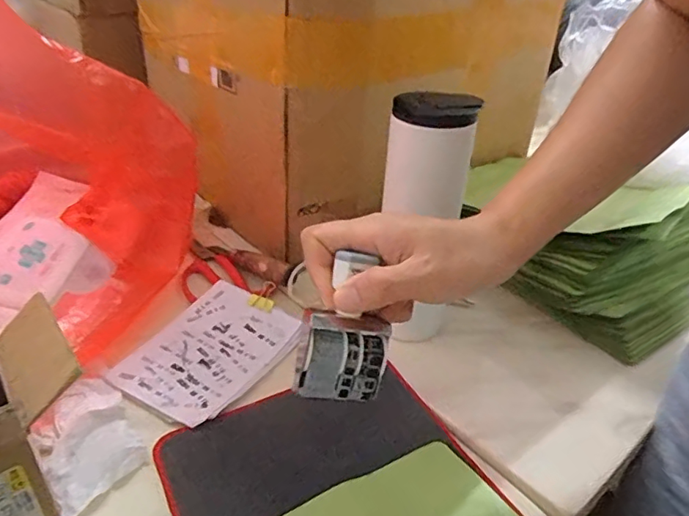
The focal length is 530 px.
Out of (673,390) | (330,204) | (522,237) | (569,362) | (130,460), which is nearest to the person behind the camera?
(522,237)

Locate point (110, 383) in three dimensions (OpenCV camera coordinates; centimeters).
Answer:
(-19.5, 10.4, 44.1)

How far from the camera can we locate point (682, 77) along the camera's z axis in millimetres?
327

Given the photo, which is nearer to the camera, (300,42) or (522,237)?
(522,237)

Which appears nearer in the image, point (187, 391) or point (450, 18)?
point (187, 391)

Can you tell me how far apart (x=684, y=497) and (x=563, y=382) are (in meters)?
0.118

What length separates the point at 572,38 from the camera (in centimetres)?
72.0

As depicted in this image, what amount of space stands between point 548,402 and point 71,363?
36.5 cm

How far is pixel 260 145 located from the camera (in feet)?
1.774

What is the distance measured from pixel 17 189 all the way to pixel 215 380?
387 millimetres

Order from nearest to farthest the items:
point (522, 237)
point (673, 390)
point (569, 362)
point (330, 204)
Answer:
point (522, 237)
point (673, 390)
point (569, 362)
point (330, 204)

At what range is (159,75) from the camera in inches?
28.72

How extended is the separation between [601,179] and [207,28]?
0.414 m

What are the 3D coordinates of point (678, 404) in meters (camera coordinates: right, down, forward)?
(0.267, 0.117, 0.424)

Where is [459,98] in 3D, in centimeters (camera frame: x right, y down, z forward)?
(9.2, -12.7, 42.1)

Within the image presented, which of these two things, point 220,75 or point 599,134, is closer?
point 599,134

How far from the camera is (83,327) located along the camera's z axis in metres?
0.449

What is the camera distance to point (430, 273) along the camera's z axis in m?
0.276

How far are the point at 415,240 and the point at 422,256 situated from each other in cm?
1.0

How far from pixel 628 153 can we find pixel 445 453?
243 millimetres

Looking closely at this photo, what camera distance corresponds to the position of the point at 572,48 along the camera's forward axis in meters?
0.725

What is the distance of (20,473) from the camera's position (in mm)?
282

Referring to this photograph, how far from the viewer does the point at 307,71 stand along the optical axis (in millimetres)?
487
